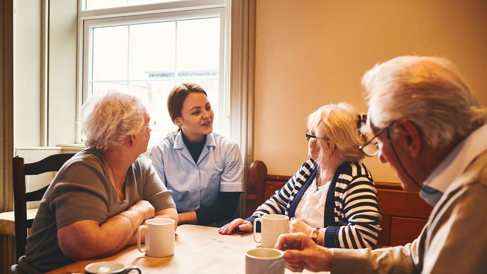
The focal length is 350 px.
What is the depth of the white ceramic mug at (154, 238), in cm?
109.2
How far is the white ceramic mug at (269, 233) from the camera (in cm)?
117.5
